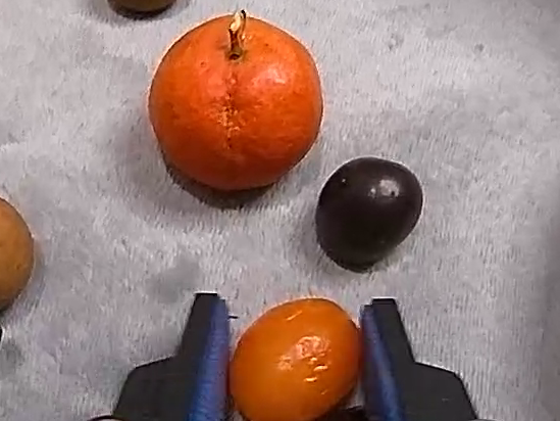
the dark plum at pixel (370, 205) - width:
2.6 cm
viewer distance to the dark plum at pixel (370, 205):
13.4 cm
